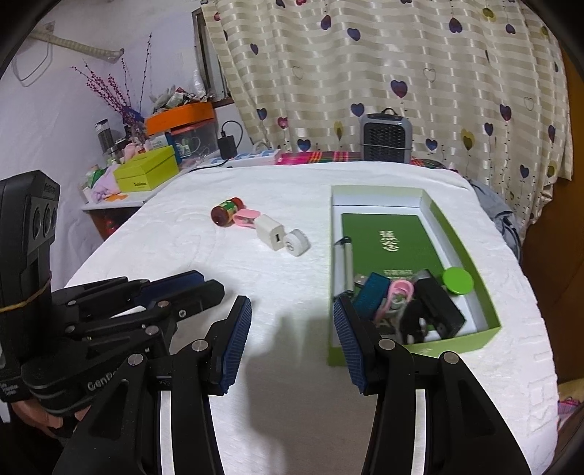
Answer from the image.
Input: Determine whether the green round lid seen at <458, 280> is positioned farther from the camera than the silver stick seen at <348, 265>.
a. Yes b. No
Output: b. No
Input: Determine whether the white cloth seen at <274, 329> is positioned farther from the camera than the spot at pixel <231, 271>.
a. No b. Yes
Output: a. No
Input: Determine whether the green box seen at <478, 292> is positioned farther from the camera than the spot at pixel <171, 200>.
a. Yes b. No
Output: b. No
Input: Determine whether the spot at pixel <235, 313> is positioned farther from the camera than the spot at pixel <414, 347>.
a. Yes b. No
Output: b. No
